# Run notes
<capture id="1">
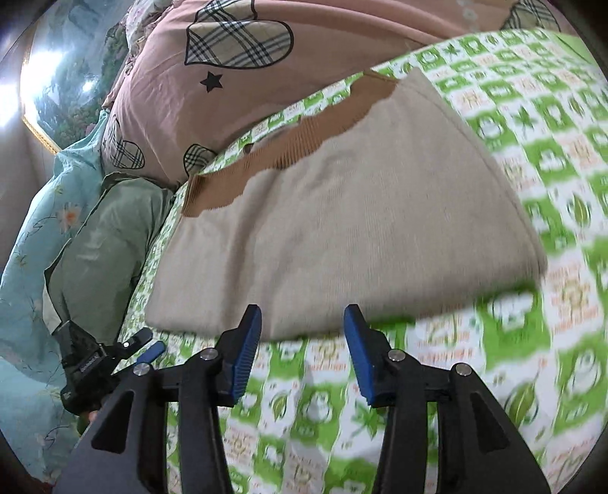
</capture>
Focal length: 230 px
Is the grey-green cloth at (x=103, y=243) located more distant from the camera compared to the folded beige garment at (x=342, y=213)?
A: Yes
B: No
A
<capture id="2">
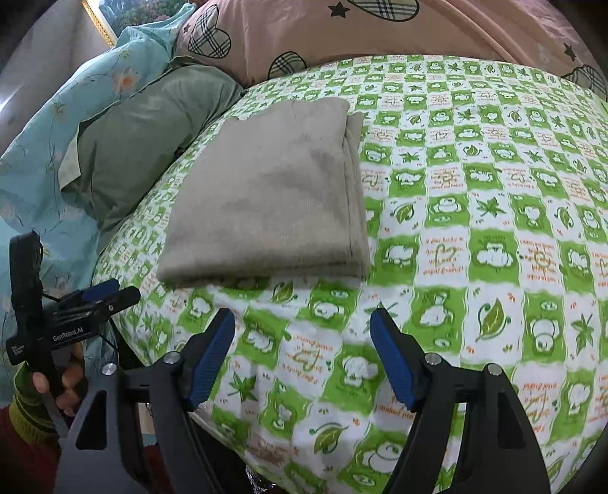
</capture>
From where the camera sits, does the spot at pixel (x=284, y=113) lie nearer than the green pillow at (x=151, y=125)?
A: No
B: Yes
B
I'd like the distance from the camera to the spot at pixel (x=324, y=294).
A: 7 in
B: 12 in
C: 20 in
A
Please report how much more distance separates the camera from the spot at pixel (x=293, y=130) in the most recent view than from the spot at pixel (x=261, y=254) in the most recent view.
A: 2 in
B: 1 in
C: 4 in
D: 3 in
D
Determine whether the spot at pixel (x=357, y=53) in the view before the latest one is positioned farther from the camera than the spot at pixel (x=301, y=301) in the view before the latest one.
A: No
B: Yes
B
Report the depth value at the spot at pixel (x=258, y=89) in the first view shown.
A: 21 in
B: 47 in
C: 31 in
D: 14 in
D
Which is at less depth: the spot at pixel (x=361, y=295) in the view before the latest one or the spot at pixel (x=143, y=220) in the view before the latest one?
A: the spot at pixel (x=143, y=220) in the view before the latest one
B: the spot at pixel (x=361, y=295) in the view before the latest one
B
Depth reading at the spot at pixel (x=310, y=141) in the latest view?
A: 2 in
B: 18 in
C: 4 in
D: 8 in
D
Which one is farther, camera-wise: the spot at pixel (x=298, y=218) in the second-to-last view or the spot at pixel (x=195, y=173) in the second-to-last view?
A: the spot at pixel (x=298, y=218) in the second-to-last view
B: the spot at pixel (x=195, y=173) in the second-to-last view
B
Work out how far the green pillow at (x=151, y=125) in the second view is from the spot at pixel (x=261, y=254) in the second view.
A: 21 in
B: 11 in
A
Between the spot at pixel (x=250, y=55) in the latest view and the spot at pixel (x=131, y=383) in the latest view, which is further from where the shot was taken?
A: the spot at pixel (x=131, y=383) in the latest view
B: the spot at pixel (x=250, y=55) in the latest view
B
